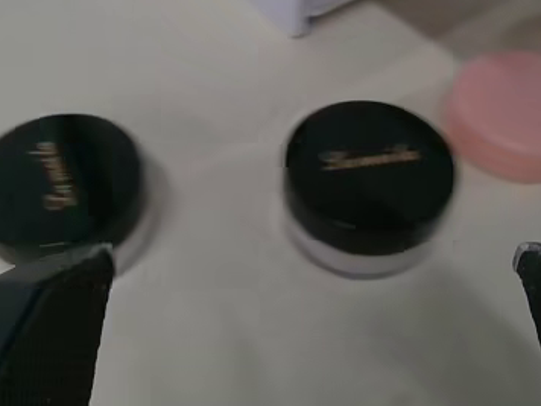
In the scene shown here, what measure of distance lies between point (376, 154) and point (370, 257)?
31 millimetres

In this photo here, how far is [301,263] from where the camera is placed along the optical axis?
0.601ft

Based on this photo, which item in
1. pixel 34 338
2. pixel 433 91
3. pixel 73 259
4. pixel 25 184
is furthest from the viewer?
pixel 433 91

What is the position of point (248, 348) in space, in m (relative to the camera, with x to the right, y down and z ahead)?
(-0.006, 0.040, 0.165)

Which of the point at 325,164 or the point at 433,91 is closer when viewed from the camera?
the point at 325,164

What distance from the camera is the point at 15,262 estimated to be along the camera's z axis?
17.1cm

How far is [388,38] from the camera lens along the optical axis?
25.9 cm

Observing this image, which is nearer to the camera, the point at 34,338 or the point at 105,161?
the point at 34,338

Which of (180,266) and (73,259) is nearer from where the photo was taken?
(73,259)

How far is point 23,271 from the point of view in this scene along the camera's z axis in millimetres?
80

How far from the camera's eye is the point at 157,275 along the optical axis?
0.595ft

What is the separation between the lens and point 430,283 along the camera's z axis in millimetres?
178

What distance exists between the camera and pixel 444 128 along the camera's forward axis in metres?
0.221

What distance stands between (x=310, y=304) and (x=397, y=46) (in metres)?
0.132

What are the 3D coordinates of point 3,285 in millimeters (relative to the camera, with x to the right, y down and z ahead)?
(-34, 10, 74)

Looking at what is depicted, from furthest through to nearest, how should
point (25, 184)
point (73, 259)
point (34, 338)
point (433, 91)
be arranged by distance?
1. point (433, 91)
2. point (25, 184)
3. point (73, 259)
4. point (34, 338)

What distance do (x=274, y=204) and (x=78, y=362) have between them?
0.397 ft

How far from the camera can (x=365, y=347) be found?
0.165 m

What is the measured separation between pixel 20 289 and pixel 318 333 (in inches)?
4.26

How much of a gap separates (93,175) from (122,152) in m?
0.011

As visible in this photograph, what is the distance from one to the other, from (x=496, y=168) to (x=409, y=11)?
0.101 m

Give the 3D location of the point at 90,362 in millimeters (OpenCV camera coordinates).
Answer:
(-27, 24, 88)

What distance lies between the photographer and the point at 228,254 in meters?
0.186
